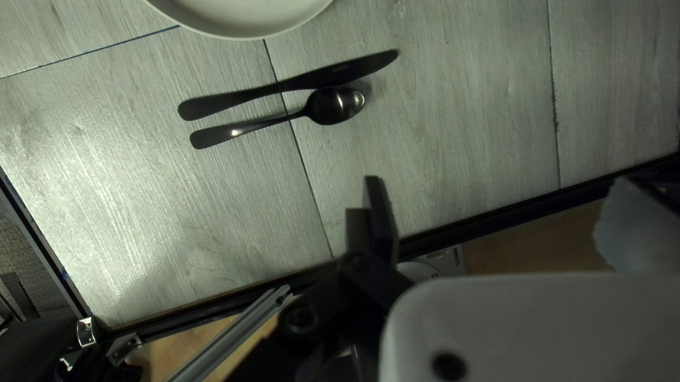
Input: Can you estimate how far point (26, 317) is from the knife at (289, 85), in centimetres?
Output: ~154.6 centimetres
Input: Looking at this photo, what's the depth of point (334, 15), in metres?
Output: 0.389 metres.
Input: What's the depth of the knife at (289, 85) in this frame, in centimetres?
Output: The knife at (289, 85) sits about 40.6 centimetres away.
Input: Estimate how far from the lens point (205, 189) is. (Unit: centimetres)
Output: I'd say 44.0 centimetres.
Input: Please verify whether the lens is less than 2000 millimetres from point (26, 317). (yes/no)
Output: yes
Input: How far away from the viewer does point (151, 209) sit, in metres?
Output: About 0.442 metres from the camera.
